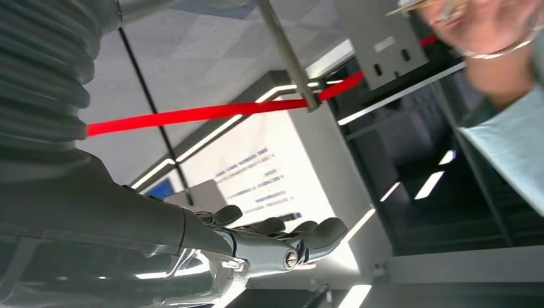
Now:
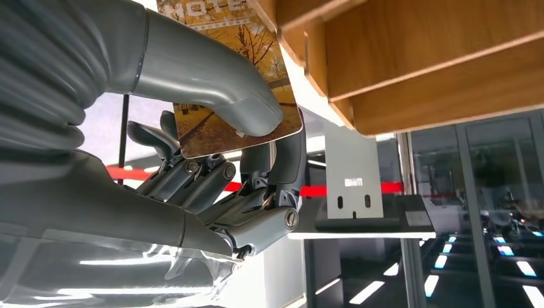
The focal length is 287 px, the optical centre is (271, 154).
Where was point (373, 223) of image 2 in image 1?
[419, 73]
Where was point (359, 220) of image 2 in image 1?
[404, 76]
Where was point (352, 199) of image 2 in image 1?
[389, 61]
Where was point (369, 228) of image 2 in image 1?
[417, 79]
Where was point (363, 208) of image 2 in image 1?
[403, 63]
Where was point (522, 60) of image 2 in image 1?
out of view
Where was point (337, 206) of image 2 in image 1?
[376, 74]
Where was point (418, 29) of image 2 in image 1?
out of view
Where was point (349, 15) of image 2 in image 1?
out of view
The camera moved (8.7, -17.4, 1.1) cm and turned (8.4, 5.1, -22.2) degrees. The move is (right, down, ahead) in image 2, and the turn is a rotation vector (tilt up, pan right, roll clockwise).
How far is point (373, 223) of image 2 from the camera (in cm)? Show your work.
Same point in image 1: (419, 73)
Lens distortion: small
With the camera's turn undone = (419, 73) rotated by (-8.4, -5.1, 22.2) degrees = (397, 171)
Disparity in y = 171 - 223 = -52 px
Pixels from centre = 171 - 154 = 17 px
Depth = (focal length · move down - pixels from centre · move ahead) / disparity = (287 · (-17.4) - 17 · 1.1) / (-52) = (-4993.8 - 18.7) / (-52) = -5012.5 / (-52) = 96.4 cm
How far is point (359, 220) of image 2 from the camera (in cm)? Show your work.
Same point in image 1: (404, 76)
Lens distortion: small
With the camera's turn undone = (404, 76) rotated by (-8.4, -5.1, 22.2) degrees = (383, 169)
Disparity in y = 169 - 220 = -51 px
Pixels from centre = 169 - 154 = 15 px
Depth = (focal length · move down - pixels from centre · move ahead) / disparity = (287 · (-17.4) - 15 · 1.1) / (-51) = (-4993.8 - 16.5) / (-51) = -5010.3 / (-51) = 98.2 cm
